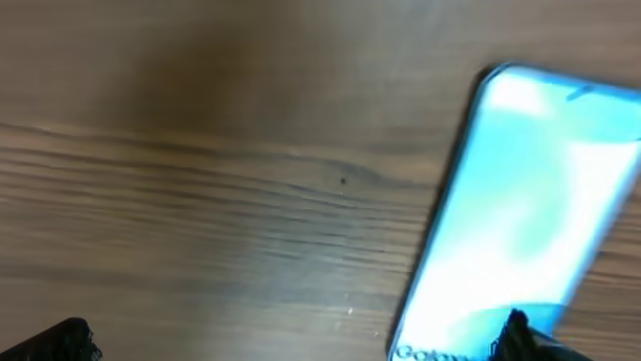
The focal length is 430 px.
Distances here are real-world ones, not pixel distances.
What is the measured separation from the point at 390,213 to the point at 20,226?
0.568ft

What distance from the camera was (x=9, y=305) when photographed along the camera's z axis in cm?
20.7

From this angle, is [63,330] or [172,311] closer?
[63,330]

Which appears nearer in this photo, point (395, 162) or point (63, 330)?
point (63, 330)

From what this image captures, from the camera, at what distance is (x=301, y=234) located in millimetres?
198

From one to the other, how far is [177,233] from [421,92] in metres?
0.13

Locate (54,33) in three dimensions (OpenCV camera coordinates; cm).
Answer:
(-10.5, -5.8, 16.3)

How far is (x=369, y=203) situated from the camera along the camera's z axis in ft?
0.64

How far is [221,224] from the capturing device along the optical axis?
0.20 metres

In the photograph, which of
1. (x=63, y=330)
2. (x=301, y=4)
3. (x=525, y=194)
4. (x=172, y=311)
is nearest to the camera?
(x=63, y=330)

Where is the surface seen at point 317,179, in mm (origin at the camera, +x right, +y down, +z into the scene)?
(-2, 0, 189)

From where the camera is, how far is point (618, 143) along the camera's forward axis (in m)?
0.18

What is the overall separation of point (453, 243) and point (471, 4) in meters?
0.10

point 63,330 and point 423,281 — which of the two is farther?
point 423,281

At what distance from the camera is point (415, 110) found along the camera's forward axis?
180mm

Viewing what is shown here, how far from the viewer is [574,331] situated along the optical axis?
22.4cm

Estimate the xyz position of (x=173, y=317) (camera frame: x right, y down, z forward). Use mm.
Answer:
(-76, 70, 213)

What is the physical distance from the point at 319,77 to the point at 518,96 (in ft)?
0.26

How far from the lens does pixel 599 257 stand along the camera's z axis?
8.21 inches

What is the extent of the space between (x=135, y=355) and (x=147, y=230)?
0.253ft

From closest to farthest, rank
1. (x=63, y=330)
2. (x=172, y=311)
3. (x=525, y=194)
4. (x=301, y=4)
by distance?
(x=63, y=330) < (x=301, y=4) < (x=525, y=194) < (x=172, y=311)

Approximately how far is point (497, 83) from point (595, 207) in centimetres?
7.4

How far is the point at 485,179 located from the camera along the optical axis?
18.5 centimetres
